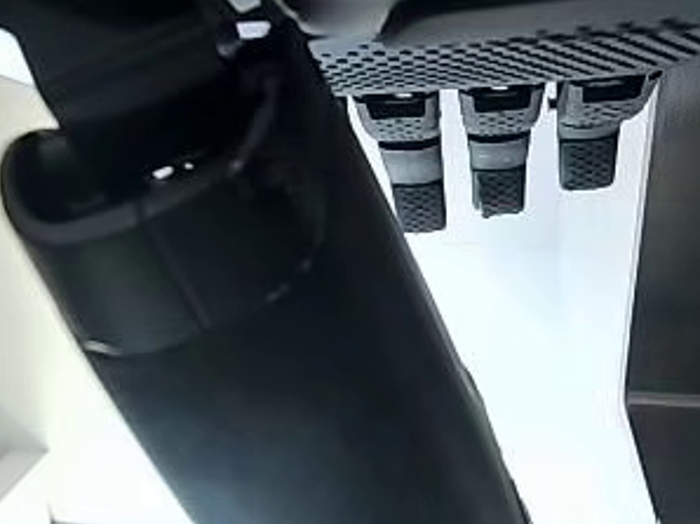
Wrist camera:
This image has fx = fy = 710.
less depth (the surface at [480, 111] vs the surface at [327, 285]) ... The surface at [327, 285]
the surface at [529, 99] distance from viewpoint ... 6 inches
depth to the surface at [210, 494] ... 3 inches
Euclidean distance the surface at [529, 99] to the surface at [327, 285] ... 4 inches
